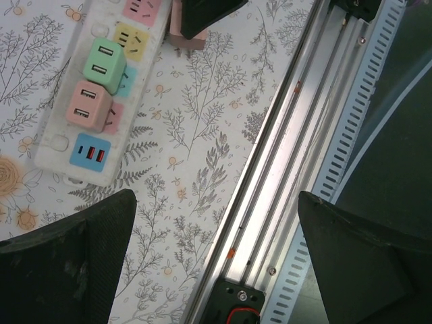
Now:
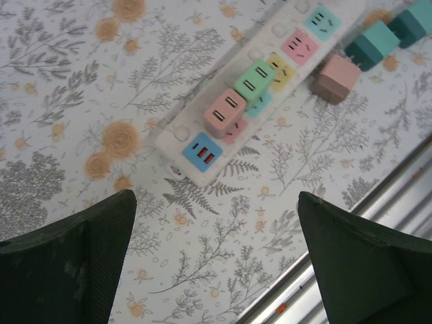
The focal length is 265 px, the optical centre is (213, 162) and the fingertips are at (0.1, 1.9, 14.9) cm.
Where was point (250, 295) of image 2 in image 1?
[199, 256]
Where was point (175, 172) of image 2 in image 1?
[75, 182]
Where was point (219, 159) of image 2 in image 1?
[110, 152]
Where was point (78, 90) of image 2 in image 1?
out of view
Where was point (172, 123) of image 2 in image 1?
[44, 136]
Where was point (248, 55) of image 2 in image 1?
[92, 34]
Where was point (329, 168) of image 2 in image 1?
[221, 115]
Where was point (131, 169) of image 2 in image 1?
[27, 199]
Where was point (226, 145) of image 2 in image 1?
[111, 136]
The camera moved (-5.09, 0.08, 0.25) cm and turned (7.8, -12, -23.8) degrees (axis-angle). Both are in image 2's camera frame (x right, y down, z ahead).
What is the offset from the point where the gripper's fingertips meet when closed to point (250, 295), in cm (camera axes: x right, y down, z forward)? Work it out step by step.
Match in image 1: (199, 256)
Lens distortion: small
With the camera's turn undone = (199, 256) rotated by (-7.8, 12, 23.8) degrees = (207, 294)
Disparity in x = 207 - 250 = -43 px
Pixels from centre = 207 - 213 = -6 px
Depth = (focal length * move right - pixels from centre * move ahead) / disparity = (265 * (-5.09) - (-6) * 0.25) / (-43) = (-1348.85 - (-1.5)) / (-43) = -1347.35 / (-43) = 31.3 cm
Right of the camera = (x - centre x) * depth / focal length = (250 - 213) * 31.3 / 265 = 4.4 cm
Down from the camera = (y - centre y) * depth / focal length = (295 - 162) * 31.3 / 265 = 15.7 cm
From the fingertips = (right, down, depth) - fingertips = (4.4, 15.7, 31.3) - (0.1, 1.9, 14.9) = (4.3, 13.8, 16.4) cm
Between the fingers? no
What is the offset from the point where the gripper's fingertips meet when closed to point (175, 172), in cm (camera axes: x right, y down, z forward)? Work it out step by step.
Match in image 1: (75, 182)
Lens distortion: small
With the camera's turn undone = (75, 182) rotated by (-7.8, 12, 23.8) degrees = (134, 172)
Disparity in x = 134 - 175 = -41 px
Pixels from centre = 134 - 213 = -79 px
Depth = (focal length * move right - pixels from centre * move ahead) / disparity = (265 * (-5.09) - (-79) * 0.25) / (-41) = (-1348.85 - (-19.75)) / (-41) = -1329.1 / (-41) = 32.4 cm
Right of the camera = (x - centre x) * depth / focal length = (175 - 213) * 32.4 / 265 = -4.6 cm
Down from the camera = (y - centre y) * depth / focal length = (172 - 162) * 32.4 / 265 = 1.2 cm
From the fingertips = (right, down, depth) - fingertips = (-4.6, 1.2, 32.4) - (0.1, 1.9, 14.9) = (-4.7, -0.7, 17.5) cm
Between the fingers? no
